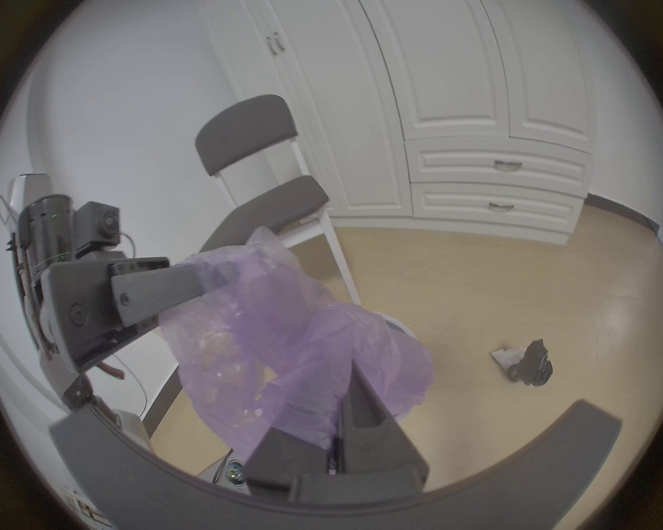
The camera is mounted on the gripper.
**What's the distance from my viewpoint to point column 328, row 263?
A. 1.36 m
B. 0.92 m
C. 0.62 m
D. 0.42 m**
B. 0.92 m

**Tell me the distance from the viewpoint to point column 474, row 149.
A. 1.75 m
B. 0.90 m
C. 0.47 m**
C. 0.47 m

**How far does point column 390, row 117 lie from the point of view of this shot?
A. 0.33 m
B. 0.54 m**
B. 0.54 m

